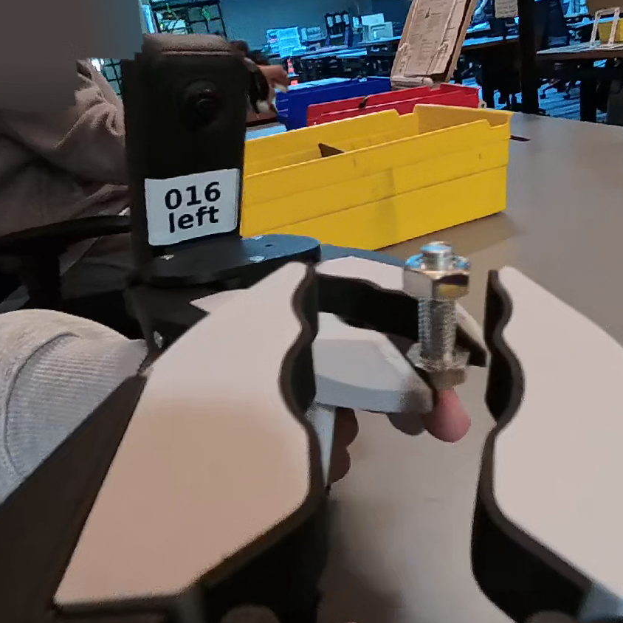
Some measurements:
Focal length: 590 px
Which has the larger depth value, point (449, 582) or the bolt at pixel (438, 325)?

point (449, 582)

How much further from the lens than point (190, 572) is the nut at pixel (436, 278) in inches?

2.9 in

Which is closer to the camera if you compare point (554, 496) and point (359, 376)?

point (554, 496)

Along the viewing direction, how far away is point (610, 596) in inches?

2.4 in

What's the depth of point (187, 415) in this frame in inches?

3.5 in

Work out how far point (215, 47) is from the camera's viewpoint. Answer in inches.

9.0 in

